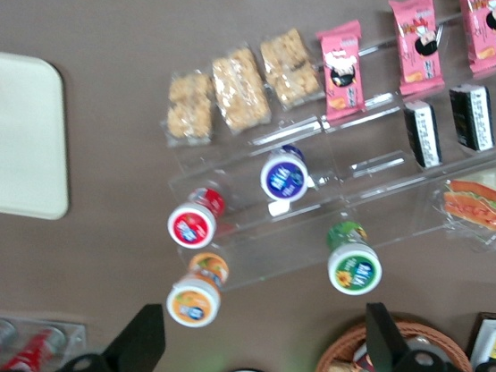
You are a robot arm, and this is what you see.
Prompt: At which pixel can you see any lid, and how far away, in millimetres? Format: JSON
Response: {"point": [355, 269], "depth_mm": 363}

